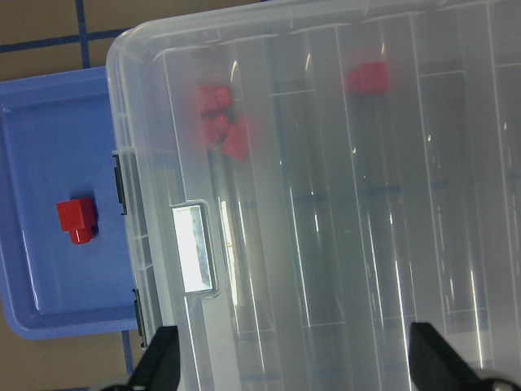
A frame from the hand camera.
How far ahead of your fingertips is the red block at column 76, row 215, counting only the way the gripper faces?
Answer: 31.4 cm
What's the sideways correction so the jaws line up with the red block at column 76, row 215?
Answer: 24.8 cm left
